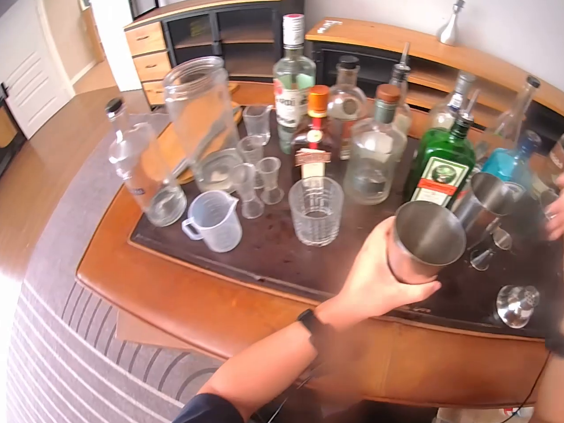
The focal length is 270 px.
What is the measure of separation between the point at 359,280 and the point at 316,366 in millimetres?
153

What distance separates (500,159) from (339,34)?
124.0 cm

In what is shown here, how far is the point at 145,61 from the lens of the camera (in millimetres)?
1615

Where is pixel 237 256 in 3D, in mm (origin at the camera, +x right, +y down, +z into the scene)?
(-81, 79, 481)

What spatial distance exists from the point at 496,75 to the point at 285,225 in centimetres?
157.6

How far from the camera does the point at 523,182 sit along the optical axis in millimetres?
330

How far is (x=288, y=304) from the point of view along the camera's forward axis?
16.23 inches

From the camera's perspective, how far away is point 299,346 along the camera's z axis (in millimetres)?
309

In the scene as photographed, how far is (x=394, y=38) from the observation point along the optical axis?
1236 millimetres

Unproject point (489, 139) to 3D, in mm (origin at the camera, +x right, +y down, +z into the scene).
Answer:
(424, -165, 438)

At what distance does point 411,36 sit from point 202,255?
1.598 m

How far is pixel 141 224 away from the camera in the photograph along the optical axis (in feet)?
1.760

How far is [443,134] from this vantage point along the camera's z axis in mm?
364

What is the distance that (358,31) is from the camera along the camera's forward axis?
124.5 centimetres

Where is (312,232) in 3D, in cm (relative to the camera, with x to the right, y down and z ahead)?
(4.7, 3.3, 42.0)

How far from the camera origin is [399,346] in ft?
1.171
